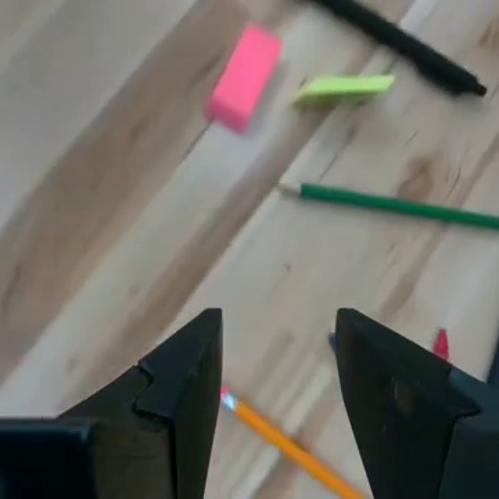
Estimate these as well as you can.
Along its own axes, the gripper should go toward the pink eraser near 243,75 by 1 cm to the left and 6 cm up.
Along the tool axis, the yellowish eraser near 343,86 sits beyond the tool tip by 14 cm.
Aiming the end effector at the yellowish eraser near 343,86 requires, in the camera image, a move up.
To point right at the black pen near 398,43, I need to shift 7 cm to the right and 8 cm up.
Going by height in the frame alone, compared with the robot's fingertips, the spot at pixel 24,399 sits lower.
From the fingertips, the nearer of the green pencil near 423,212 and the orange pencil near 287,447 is the orange pencil.
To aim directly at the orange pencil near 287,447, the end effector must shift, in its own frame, down.
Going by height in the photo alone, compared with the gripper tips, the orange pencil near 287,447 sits lower.
